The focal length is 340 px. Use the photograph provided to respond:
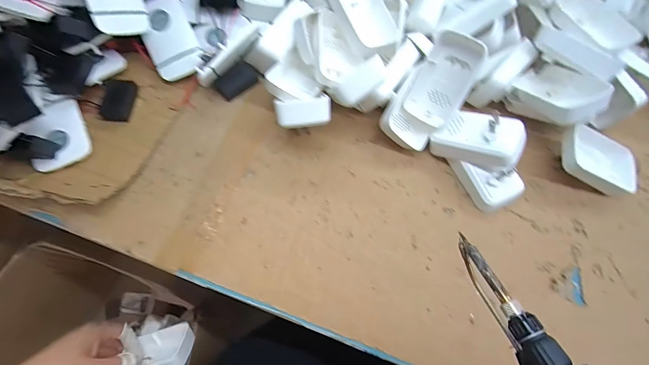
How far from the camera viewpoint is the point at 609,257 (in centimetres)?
37.5

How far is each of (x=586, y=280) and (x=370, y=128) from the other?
29.7cm

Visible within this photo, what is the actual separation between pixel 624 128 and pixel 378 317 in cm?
42.5

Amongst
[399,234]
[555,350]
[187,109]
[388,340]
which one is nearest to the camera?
[555,350]

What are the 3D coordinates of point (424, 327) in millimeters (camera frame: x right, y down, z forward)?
(103, 149, 349)

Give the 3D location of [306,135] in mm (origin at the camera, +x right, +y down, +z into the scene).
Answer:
(-22, -57, 410)

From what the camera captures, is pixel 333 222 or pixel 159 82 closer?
pixel 333 222

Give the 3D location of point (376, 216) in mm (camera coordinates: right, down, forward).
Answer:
(59, 38, 384)

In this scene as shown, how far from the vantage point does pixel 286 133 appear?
1.353 ft

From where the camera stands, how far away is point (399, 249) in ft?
1.22

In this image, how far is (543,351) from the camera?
0.678 feet

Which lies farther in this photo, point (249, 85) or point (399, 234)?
point (249, 85)

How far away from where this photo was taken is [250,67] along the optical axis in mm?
434

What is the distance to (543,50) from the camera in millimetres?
403

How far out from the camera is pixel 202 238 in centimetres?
36.7

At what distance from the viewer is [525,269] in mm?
371

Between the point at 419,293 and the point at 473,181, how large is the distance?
13.9cm

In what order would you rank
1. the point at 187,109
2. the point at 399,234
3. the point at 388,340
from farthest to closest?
1. the point at 187,109
2. the point at 399,234
3. the point at 388,340

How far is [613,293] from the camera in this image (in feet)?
1.21

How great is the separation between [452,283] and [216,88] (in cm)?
36.0

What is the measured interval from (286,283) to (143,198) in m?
0.18

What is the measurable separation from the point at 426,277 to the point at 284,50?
303 mm

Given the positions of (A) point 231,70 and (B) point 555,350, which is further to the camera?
(A) point 231,70
